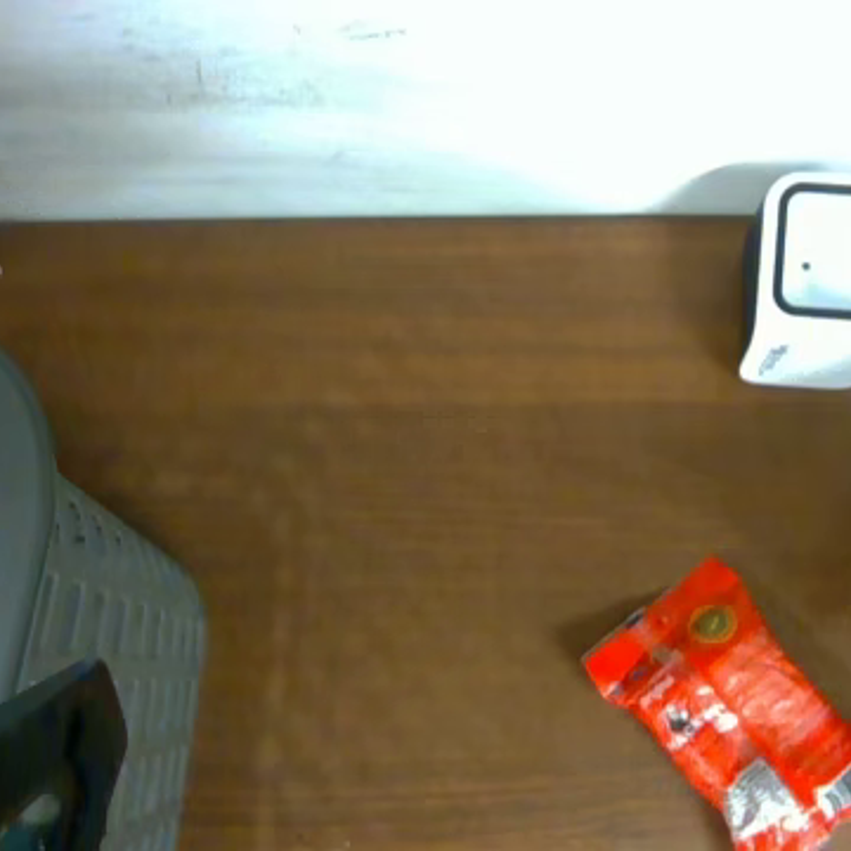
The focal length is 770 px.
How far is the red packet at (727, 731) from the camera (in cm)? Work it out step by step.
Actual span ≈ 9.1 cm
Opposite edges: (678, 770), (801, 674)
Apparent span = √((801 - 678)² + (770 - 674)²) = 156 px
Depth = focal length × actual span / apparent span = 770 × 9.1 / 156 = 44.9 cm
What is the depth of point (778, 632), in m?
0.494
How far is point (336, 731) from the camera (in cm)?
47.6
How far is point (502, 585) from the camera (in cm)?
50.5
